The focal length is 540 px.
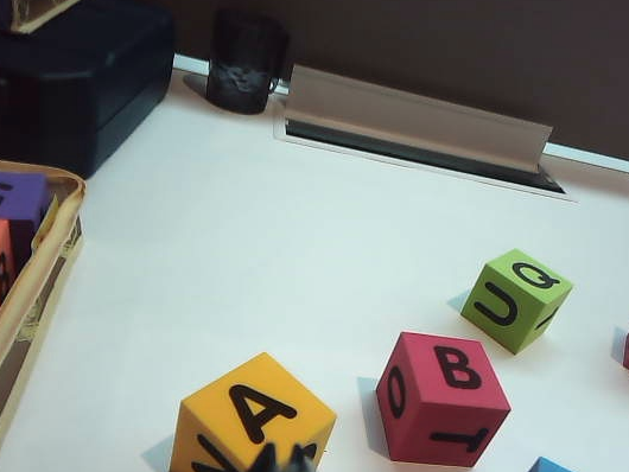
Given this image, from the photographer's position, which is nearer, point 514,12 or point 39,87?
point 39,87

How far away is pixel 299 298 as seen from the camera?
389 mm

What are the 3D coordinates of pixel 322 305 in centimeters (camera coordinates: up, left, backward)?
(-5.0, -0.6, -38.8)

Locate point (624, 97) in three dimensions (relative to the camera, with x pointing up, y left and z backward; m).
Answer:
(0.196, -0.440, -0.758)

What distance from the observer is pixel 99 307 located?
1.102 feet

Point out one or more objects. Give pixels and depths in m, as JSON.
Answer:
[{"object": "table", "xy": [266, 248], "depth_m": 0.432}, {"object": "block", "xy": [251, 434], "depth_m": 0.225}]

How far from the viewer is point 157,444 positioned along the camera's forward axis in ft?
0.879

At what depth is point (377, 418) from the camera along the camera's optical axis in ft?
1.029

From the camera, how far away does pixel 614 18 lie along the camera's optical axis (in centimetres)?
69.4

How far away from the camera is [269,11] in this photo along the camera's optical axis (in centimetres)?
67.2

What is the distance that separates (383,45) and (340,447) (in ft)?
1.811

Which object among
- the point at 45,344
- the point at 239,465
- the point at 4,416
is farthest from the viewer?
the point at 45,344

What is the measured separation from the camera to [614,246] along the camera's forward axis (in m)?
0.599

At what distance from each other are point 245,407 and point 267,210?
26.6 centimetres

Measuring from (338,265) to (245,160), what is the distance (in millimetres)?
179

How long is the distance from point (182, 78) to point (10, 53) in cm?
31.8

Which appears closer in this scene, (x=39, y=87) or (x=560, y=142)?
(x=39, y=87)

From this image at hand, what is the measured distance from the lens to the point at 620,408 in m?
0.371
